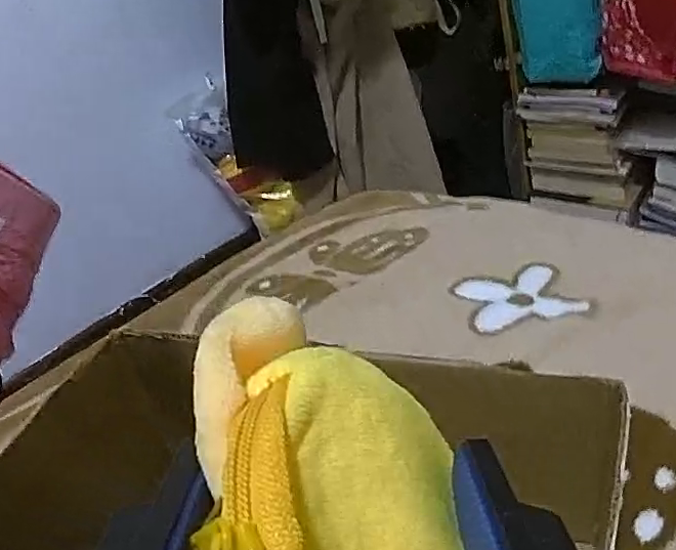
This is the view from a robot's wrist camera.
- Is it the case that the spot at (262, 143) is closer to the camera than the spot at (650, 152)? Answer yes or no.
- no
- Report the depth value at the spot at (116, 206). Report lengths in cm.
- Close to 126.2 centimetres.
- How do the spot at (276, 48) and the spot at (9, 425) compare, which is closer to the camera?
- Looks like the spot at (9, 425).
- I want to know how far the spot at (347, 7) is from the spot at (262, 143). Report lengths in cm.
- Around 30.8 centimetres.
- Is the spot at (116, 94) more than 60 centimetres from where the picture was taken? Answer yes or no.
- yes
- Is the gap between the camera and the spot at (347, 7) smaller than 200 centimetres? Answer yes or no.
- yes
